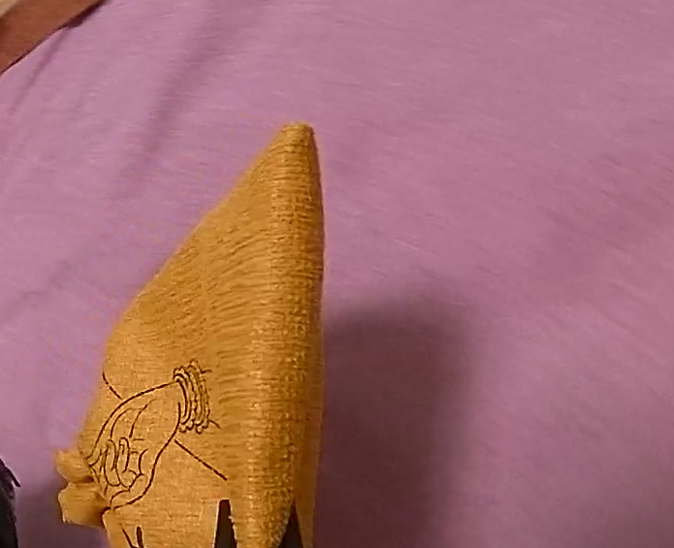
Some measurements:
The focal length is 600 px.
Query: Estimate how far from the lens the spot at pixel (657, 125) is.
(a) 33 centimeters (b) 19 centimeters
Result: b
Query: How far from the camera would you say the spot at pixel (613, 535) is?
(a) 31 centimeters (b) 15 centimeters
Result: b
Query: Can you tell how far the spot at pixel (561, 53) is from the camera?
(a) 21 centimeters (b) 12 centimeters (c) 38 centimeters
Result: a
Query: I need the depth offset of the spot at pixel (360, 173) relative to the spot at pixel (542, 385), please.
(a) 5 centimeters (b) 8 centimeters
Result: a
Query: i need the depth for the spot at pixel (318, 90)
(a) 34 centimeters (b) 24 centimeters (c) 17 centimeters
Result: b
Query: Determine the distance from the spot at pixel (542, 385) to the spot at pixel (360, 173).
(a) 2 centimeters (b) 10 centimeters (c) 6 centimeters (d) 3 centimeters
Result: b
